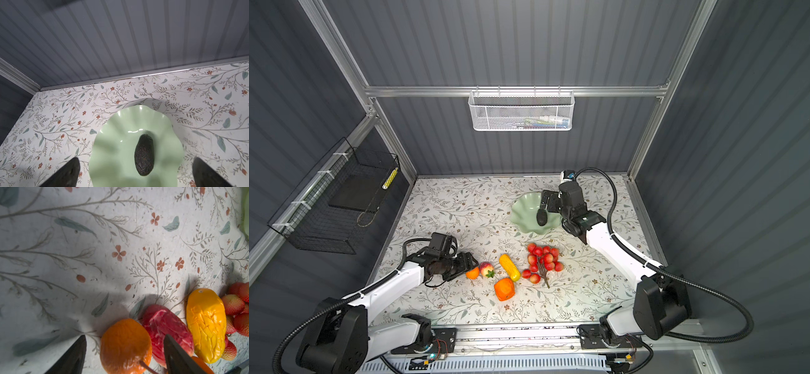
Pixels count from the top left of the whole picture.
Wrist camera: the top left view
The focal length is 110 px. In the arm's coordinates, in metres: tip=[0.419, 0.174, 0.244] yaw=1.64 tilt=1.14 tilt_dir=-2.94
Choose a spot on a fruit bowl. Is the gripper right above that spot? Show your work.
Fruit bowl: pixel (113, 158)
Going straight down, the gripper lands at: (160, 180)
Gap right in the image ≈ -0.128 m
Gap up in the image ≈ 0.054 m
Image right, in the arm's axes = (cos(yaw), sin(yaw)) = (cos(1.64), sin(1.64)) = (-0.069, 0.998)
Image up, in the arm's axes = (-sin(yaw), cos(yaw)) = (-0.998, -0.069)
Move = gap right × image right + gap up × image up = -0.128 × (-0.069, 0.998) + 0.054 × (-0.998, -0.069) = (-0.045, -0.131) m
Target = tip + move = (0.419, 0.174) + (-0.045, -0.131) = (0.374, 0.043) m
Length of the move = √((-0.045)² + (-0.131)²) = 0.139 m
Lined up (within 0.02 m)? 0.139 ≥ 0.02, so no
